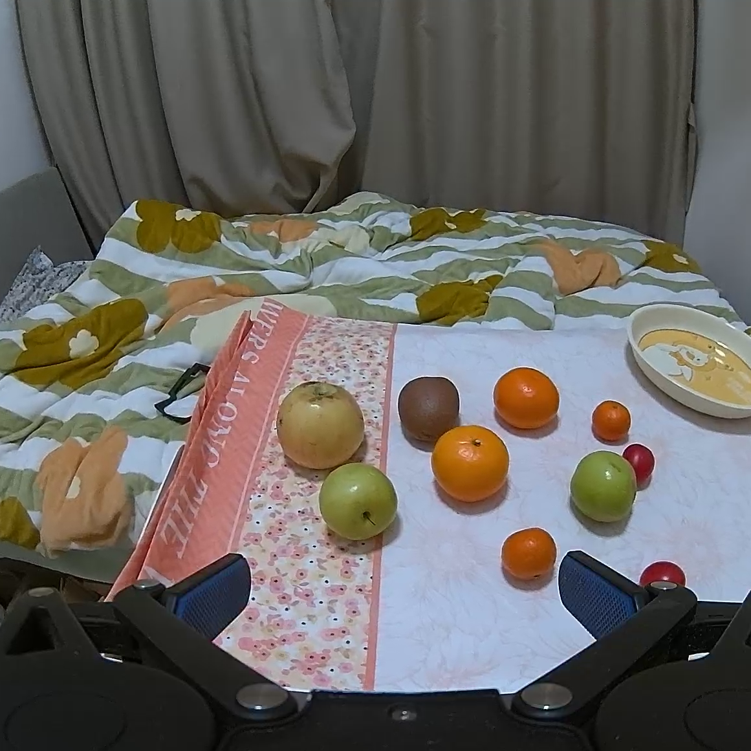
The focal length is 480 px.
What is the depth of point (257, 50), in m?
0.98
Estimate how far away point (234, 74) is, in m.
1.04
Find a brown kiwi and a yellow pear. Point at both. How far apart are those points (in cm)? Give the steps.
Brown kiwi: pixel (429, 408), depth ≈ 40.0 cm
Yellow pear: pixel (321, 425), depth ≈ 36.7 cm
Difference in the image plane ≈ 8.6 cm
Depth difference = 40.0 - 36.7 = 3.3 cm
Total distance = sqrt(difference in the image plane^2 + depth difference^2) = sqrt(8.6^2 + 3.3^2) = 9.2 cm
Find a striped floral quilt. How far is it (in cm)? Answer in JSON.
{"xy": [250, 282], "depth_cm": 99.5}
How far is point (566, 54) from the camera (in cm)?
104.7
